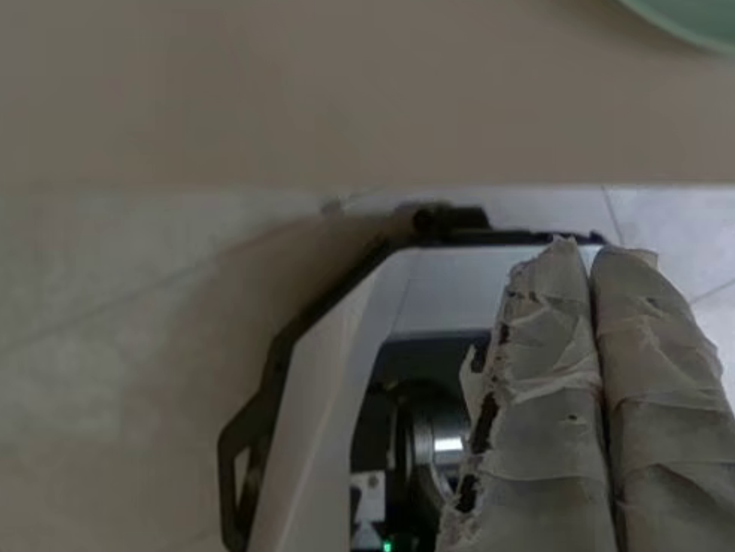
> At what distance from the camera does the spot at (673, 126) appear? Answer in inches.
Approximately 12 inches.
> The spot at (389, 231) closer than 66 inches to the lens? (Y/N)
Y
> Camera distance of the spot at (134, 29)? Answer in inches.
Its depth is about 11 inches.
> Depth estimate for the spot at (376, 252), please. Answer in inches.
The depth is 41 inches.
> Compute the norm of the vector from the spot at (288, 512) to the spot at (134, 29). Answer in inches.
Looks like 33 inches.
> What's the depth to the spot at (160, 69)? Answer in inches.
About 11 inches.
